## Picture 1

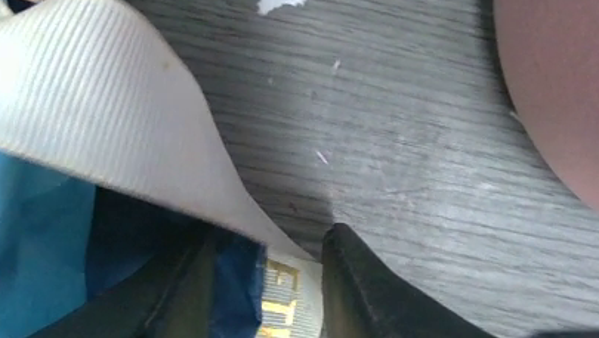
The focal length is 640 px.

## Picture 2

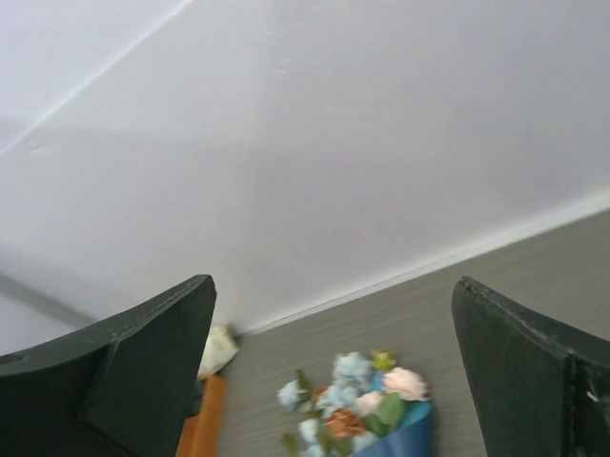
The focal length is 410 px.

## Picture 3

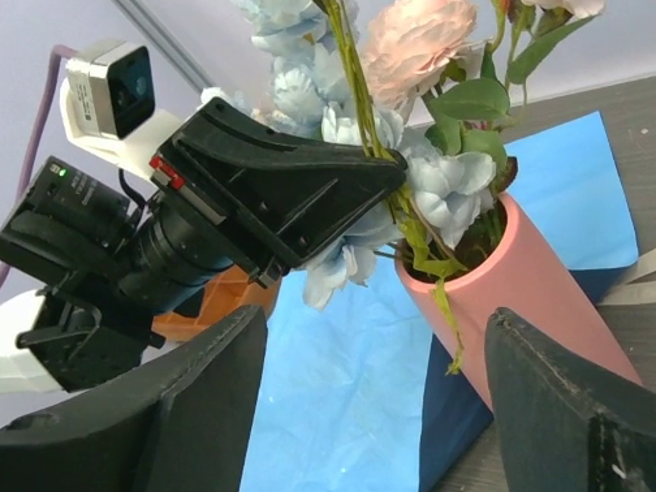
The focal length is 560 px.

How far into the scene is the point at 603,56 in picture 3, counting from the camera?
Approximately 745 mm.
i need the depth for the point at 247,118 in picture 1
Looks like 147 mm.
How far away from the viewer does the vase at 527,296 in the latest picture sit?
The depth is 336 mm.
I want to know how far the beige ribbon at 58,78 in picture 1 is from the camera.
Somewhere near 95 mm.
